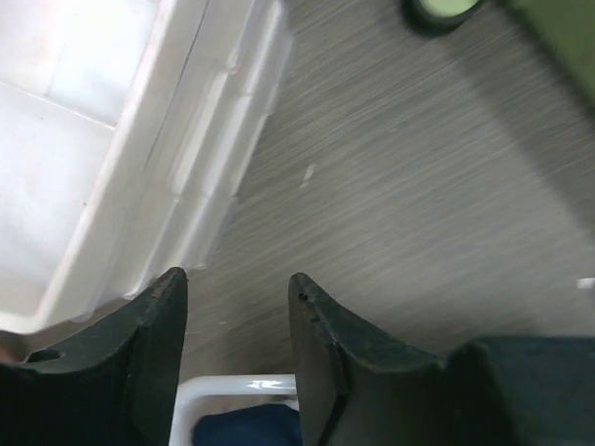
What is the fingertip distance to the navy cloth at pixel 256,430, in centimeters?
18.1 centimeters in a straight line.
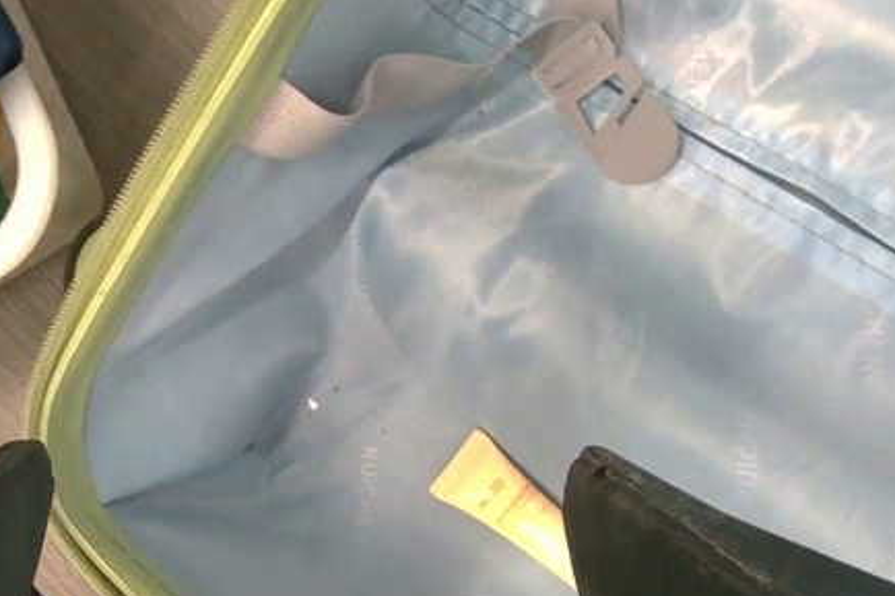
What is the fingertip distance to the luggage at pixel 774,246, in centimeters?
22.9 centimeters in a straight line.
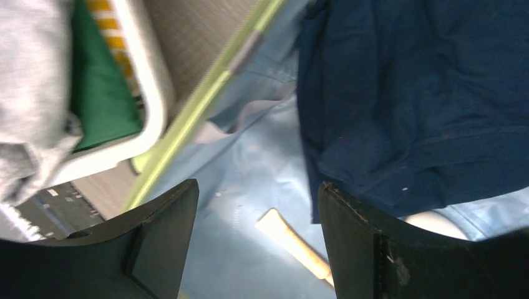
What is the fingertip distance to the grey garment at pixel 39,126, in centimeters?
16.8 centimeters in a straight line.
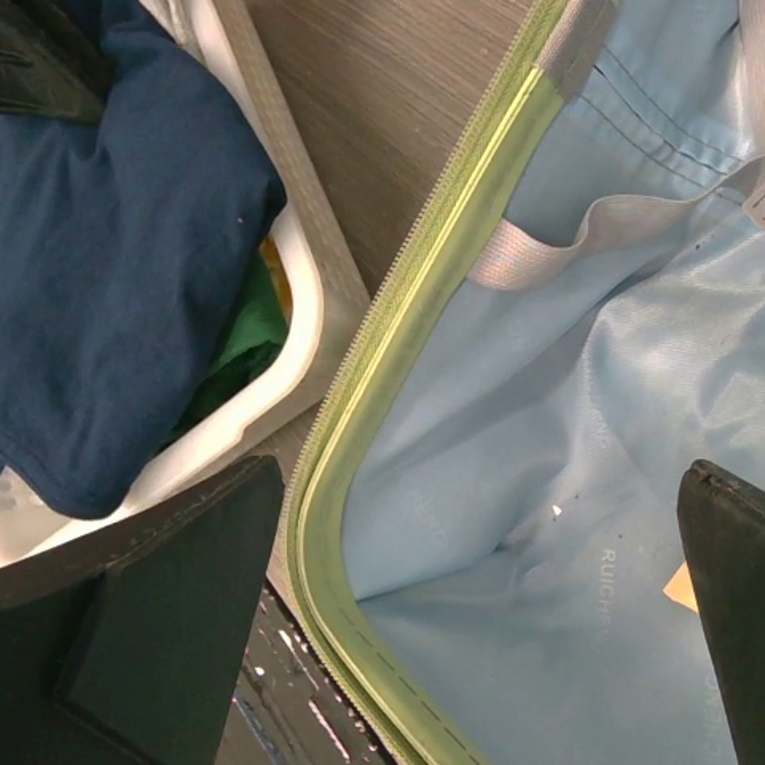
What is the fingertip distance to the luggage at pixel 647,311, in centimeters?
15.3 centimeters in a straight line.
